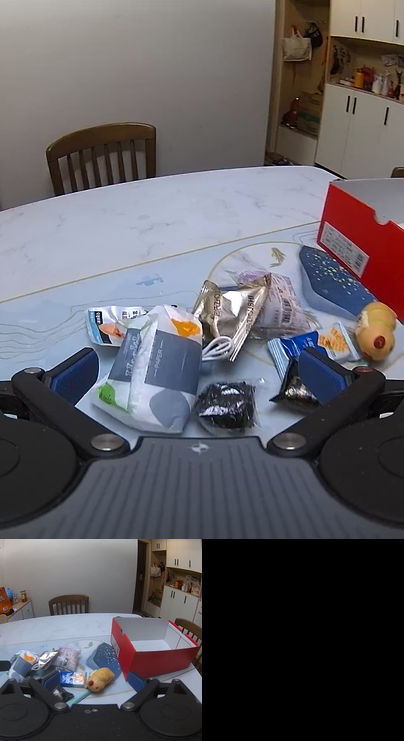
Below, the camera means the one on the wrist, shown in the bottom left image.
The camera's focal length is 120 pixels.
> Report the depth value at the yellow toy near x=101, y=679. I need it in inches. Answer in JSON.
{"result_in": 10}
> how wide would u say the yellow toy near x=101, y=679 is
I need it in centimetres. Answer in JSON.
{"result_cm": 5}
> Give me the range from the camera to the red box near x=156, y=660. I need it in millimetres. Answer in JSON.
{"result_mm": 275}
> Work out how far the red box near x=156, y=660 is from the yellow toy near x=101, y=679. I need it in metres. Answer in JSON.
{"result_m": 0.16}
